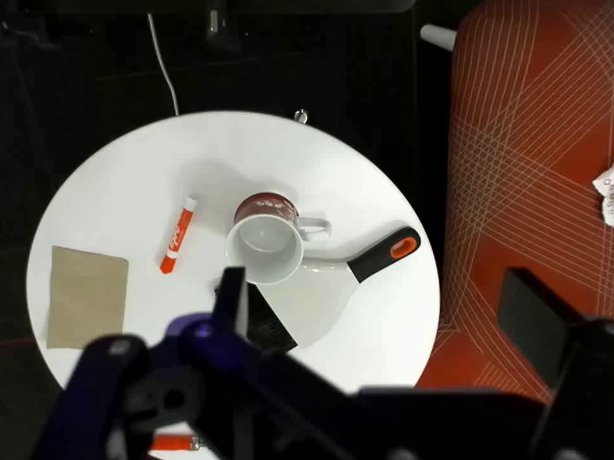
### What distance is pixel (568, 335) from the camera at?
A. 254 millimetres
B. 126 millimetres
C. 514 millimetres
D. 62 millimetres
B.

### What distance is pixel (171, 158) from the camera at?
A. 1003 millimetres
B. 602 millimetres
B.

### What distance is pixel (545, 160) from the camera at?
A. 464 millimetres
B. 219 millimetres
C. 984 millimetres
C.

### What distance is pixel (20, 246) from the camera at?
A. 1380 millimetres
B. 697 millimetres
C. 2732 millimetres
A.

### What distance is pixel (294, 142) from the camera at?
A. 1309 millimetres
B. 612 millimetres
B.

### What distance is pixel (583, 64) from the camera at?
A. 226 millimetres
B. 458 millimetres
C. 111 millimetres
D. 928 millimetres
D.

